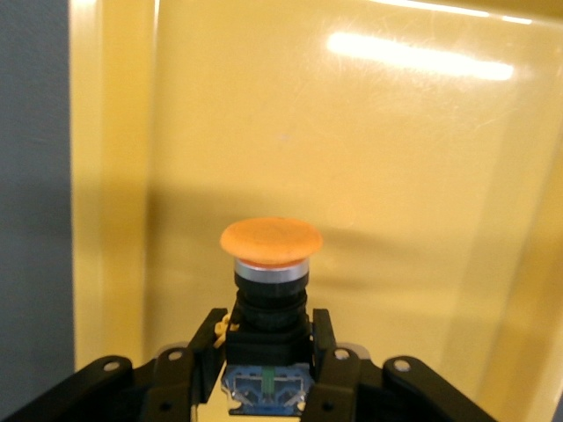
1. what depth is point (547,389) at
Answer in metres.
0.187
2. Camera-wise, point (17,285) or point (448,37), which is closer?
point (448,37)
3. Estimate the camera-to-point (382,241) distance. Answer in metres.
0.194
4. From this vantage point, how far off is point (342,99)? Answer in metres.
0.176
